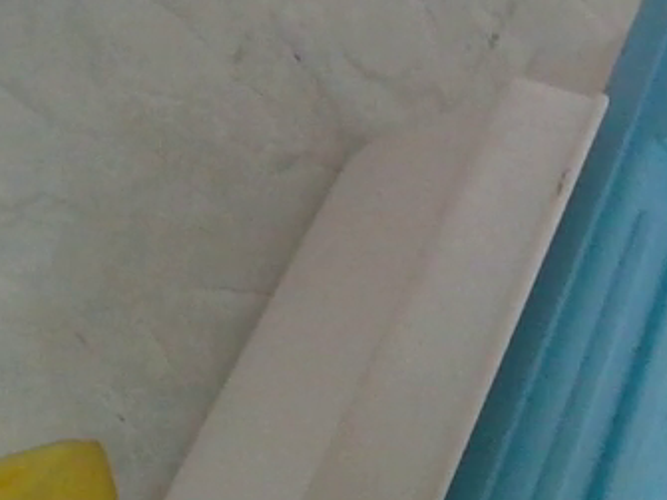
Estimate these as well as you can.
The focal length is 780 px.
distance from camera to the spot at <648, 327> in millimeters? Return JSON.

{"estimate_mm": 117}

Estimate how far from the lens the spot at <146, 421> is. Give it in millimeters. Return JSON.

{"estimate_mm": 260}

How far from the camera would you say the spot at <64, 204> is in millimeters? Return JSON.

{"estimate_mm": 247}

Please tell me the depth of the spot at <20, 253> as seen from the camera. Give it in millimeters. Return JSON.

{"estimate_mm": 242}

